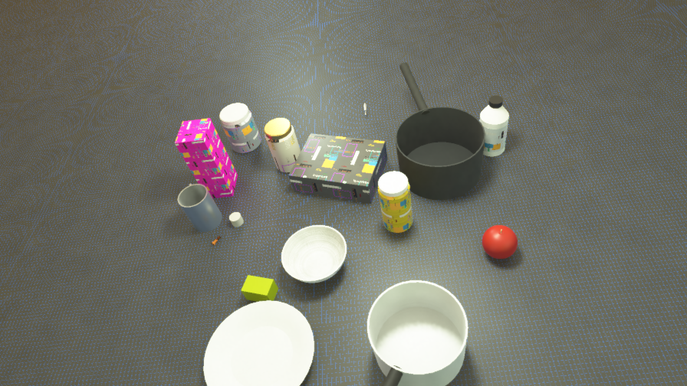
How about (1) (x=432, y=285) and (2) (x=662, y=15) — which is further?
(2) (x=662, y=15)

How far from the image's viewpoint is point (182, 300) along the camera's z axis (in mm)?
1028

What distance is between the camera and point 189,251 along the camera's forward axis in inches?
43.90

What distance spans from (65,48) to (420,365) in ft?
6.199

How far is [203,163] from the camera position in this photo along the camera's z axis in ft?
3.675

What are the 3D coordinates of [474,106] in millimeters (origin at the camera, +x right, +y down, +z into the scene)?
(357, -237, 1286)

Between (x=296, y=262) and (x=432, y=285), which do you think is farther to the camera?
(x=296, y=262)

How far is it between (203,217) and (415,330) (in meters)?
0.553

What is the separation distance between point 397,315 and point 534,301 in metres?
0.260

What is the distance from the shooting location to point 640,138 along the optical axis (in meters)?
1.115

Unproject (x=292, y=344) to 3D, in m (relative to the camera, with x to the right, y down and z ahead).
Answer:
(-0.099, 0.294, 0.915)

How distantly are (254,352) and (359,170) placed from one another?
0.463 m

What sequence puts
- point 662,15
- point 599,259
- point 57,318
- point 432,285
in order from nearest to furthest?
point 432,285 < point 599,259 < point 57,318 < point 662,15

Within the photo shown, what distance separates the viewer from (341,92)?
142.4 cm

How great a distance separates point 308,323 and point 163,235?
473mm

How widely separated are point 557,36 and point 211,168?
3.586 ft

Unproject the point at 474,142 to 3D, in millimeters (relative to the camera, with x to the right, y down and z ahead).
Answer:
(316, -121, 1137)

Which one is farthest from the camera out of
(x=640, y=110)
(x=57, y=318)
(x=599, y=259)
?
(x=640, y=110)

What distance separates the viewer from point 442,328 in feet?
2.910

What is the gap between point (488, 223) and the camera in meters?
1.029

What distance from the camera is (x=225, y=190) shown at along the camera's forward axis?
1.192 m

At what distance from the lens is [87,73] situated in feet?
5.765

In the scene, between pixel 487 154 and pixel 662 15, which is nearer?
pixel 487 154
